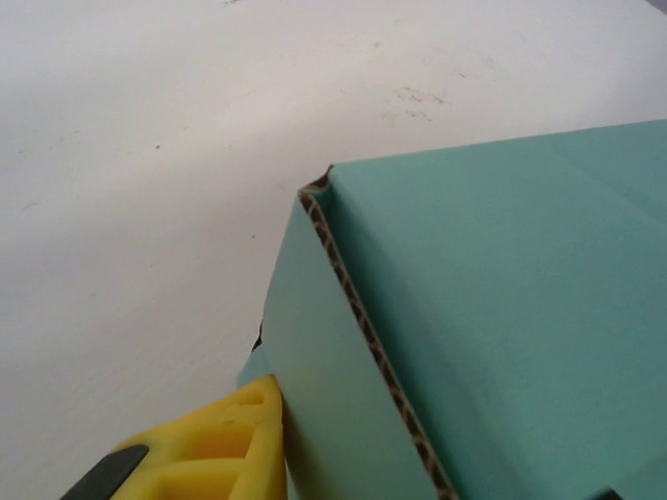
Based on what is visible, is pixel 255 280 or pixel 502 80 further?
pixel 502 80

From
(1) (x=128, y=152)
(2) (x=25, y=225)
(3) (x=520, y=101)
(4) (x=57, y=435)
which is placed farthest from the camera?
(3) (x=520, y=101)

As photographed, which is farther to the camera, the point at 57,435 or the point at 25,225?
the point at 25,225

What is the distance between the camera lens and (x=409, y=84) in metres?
0.229

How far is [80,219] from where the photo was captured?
14.1cm

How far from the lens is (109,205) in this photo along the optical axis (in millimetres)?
147

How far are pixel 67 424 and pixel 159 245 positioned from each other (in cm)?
6.1

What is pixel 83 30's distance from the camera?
0.185m

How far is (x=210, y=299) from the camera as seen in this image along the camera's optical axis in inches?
5.49

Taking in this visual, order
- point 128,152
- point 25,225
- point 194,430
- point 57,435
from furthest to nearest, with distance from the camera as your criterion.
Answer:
point 128,152 > point 25,225 > point 57,435 > point 194,430

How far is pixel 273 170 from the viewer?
17.4cm

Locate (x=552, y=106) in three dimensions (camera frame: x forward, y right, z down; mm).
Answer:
(257, 141, -91)

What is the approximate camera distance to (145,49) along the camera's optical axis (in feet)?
0.622

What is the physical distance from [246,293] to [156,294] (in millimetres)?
29

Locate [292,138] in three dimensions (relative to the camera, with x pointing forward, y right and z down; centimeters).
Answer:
(18.6, -1.7, -5.1)

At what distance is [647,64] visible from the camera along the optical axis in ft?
1.065

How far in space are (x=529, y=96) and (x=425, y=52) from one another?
0.072 m

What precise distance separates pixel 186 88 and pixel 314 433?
16.5 centimetres

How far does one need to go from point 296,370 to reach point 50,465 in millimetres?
80

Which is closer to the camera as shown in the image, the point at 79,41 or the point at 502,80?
the point at 79,41

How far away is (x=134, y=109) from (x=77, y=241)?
2.58 inches

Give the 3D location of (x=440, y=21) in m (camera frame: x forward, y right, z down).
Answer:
(0.273, 0.074, -0.154)

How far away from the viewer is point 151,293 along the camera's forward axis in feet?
0.444
